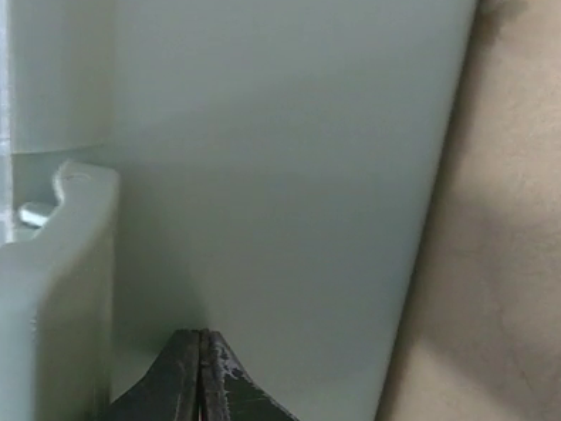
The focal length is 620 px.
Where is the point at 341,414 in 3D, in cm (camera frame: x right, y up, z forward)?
(1.7, -6.0, 18.2)

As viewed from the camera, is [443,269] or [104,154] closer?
[104,154]

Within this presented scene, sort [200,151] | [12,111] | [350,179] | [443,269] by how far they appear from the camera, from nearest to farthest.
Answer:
1. [12,111]
2. [200,151]
3. [350,179]
4. [443,269]

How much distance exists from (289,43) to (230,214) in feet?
0.126

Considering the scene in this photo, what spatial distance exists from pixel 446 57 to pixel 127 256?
0.087 m

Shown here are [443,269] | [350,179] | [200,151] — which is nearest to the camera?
[200,151]

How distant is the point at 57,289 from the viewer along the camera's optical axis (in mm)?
83

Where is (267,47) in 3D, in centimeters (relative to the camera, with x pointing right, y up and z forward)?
(-0.3, 3.3, 12.9)

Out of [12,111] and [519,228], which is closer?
[12,111]

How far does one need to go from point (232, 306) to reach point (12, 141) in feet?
0.209

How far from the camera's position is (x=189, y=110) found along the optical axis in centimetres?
12.5

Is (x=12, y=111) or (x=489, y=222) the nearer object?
(x=12, y=111)

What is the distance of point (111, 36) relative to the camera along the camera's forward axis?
112 mm

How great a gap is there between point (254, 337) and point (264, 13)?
77mm

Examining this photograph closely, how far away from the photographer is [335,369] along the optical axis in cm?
17.3

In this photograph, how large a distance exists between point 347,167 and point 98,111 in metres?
0.060

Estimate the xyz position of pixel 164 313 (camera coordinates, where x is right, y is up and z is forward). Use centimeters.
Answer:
(-2.7, -2.3, 13.7)

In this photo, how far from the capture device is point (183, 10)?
118mm

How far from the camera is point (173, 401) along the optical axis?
9.3 centimetres

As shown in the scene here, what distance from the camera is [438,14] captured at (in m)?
0.145

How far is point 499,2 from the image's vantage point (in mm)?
152

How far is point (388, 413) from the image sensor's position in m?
0.195
